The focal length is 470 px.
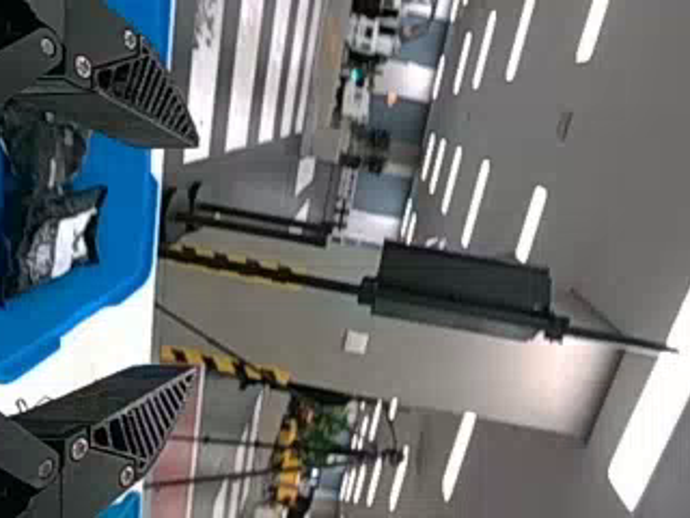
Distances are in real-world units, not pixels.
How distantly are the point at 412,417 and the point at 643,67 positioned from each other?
6.21 meters

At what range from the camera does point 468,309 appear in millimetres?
1855

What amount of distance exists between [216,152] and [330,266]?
3.812ft

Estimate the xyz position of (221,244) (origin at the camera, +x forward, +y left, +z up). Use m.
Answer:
(2.876, 0.754, 0.086)

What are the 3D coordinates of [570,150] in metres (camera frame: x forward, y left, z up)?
(3.989, -1.966, 0.951)

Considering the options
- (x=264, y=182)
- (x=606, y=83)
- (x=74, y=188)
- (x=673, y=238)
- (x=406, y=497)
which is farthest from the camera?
(x=406, y=497)

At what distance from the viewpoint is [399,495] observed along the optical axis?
7484mm

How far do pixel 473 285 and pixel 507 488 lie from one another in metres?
2.75

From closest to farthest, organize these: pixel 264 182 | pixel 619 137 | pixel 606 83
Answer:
pixel 619 137
pixel 606 83
pixel 264 182

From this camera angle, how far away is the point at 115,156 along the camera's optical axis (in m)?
0.48

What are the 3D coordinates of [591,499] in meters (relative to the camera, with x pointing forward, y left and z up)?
(2.660, -1.441, -1.405)

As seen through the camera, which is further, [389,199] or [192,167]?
[389,199]

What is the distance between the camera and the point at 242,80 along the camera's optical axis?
345.2cm

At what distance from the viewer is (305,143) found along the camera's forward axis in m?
7.08

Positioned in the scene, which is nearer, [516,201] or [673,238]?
[673,238]

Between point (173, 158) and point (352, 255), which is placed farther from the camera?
point (352, 255)

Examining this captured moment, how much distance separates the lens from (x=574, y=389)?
8.938 feet

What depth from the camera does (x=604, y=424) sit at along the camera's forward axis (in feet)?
8.86

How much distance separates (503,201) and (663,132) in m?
2.79

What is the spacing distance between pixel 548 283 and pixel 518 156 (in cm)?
385.0

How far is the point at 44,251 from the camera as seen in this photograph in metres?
0.40

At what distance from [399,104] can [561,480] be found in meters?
9.60

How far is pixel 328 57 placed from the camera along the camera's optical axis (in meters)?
7.10
